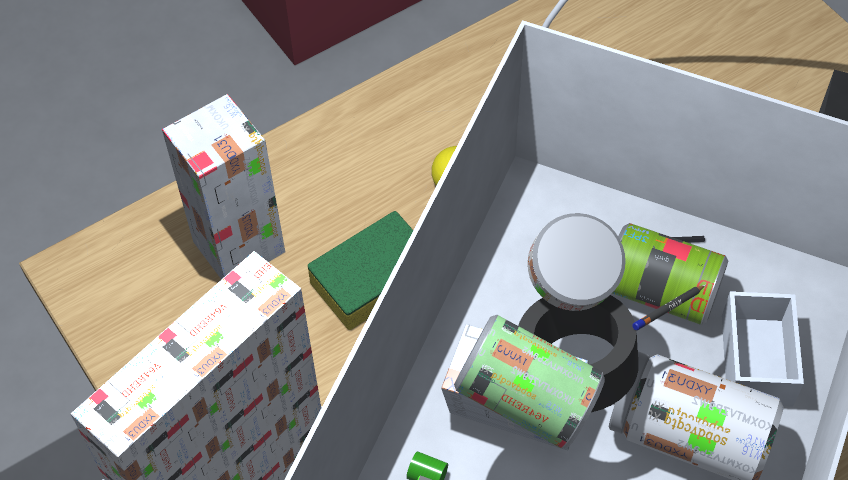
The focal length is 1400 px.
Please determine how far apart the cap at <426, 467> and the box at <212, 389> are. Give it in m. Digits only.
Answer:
0.3
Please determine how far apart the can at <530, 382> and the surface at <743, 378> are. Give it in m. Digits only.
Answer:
0.3
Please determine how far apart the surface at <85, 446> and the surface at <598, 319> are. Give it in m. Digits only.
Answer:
1.2
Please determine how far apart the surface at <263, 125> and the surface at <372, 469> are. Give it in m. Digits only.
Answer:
1.3
